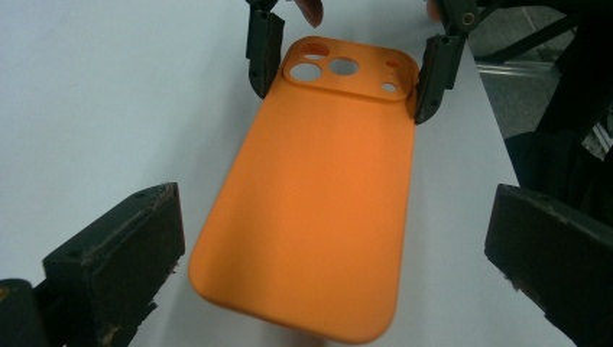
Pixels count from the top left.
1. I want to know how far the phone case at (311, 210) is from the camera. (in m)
0.120 m
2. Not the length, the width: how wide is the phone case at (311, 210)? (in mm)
72 mm
